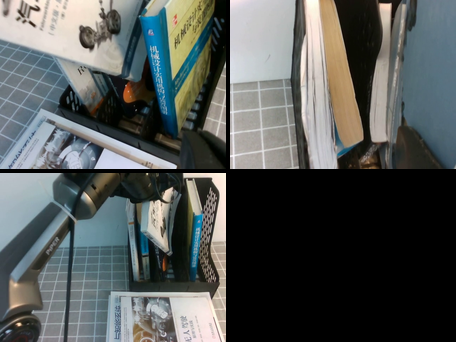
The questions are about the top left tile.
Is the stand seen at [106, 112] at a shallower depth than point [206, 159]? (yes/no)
no
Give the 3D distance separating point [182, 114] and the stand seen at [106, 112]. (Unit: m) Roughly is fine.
0.14
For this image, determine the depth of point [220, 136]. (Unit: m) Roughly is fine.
0.41
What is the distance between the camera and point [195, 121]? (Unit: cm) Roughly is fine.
43
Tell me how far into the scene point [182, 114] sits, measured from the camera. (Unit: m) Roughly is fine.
0.40
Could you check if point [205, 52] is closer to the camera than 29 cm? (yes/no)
no
